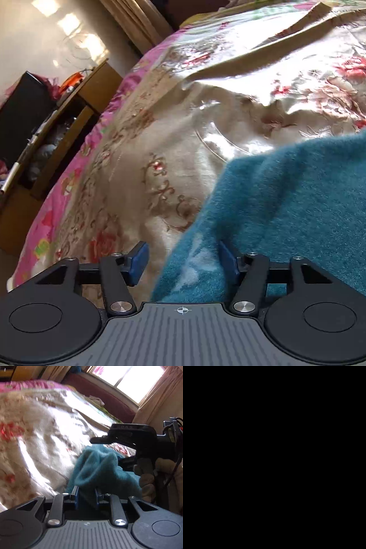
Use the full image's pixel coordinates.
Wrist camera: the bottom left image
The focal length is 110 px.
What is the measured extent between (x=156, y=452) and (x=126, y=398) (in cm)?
226.2

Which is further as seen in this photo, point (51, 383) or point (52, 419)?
point (51, 383)

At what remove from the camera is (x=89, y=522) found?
0.193 ft

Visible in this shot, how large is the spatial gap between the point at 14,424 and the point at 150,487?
368 millimetres

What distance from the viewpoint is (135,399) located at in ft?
6.845

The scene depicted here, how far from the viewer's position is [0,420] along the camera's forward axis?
0.789 feet

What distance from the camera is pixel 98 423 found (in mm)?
655

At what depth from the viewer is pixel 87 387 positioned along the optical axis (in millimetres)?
1878

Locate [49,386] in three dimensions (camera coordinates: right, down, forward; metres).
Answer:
(-0.325, -0.571, 0.735)

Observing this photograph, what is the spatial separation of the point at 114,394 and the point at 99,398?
1.656 ft

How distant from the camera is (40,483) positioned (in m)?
0.190

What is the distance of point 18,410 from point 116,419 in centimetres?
113.7

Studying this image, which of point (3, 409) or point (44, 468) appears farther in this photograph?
point (3, 409)

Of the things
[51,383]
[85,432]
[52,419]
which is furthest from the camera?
[51,383]

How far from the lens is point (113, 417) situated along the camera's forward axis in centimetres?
125.2

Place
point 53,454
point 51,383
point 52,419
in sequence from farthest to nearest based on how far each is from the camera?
point 51,383, point 52,419, point 53,454

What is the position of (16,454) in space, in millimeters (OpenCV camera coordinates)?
(-159, -7, 202)

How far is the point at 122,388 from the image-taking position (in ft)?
6.709

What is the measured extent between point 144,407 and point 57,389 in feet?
5.743

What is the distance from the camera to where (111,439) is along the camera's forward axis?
0.214 meters

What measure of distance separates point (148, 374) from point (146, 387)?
0.326 m

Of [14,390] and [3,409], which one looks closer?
[3,409]

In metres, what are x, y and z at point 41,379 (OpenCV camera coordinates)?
(-0.939, -1.527, 1.642)
